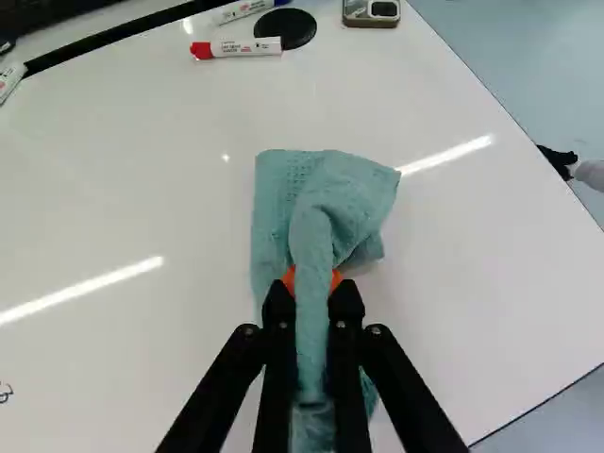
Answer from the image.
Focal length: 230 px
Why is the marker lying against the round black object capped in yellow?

Its cap is actually red, not yellow.

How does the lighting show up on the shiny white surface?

It shows as bright streaks of reflected light across the surface.

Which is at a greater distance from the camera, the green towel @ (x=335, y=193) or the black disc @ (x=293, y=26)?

the black disc

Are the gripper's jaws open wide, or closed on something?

Closed on the cloth

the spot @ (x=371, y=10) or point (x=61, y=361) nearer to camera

point (x=61, y=361)

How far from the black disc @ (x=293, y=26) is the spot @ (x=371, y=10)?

11.0 centimetres

